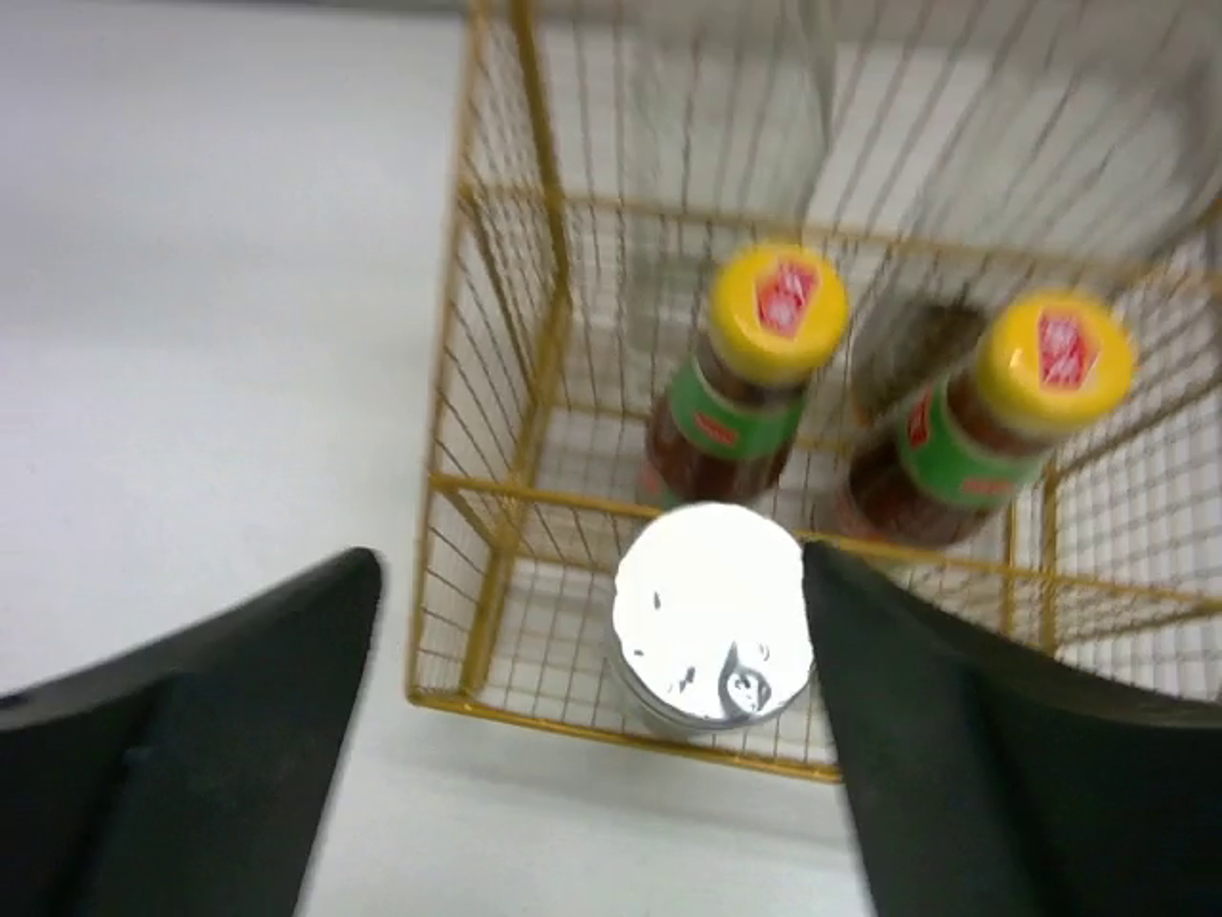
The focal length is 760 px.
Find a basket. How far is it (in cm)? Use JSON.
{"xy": [489, 612], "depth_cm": 37.6}
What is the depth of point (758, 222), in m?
0.212
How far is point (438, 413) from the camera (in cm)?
23.5
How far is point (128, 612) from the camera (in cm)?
38.8
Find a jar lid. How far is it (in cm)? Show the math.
Pixel: (778, 316)
Edges: (779, 245), (779, 383)
Apparent span = 383 - 245 = 138 px
Real span ~ 3.3 cm
Depth = focal length * real span / apparent span = 760 * 3.3 / 138 = 18.2 cm
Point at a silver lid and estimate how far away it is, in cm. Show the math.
Pixel: (711, 610)
Edges: (697, 506), (723, 728)
Apparent span = sqrt((723 - 697)**2 + (728 - 506)**2) = 224 px
Real span ~ 5.6 cm
Depth = focal length * real span / apparent span = 760 * 5.6 / 224 = 19.0 cm
